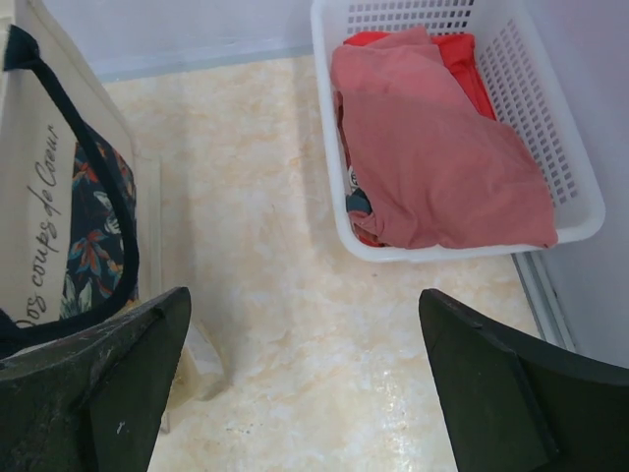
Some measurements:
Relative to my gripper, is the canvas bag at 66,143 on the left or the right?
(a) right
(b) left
(b) left
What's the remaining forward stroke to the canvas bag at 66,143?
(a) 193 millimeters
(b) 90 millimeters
(a) 193 millimeters
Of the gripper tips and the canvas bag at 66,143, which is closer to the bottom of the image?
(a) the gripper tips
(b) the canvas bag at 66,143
(a) the gripper tips
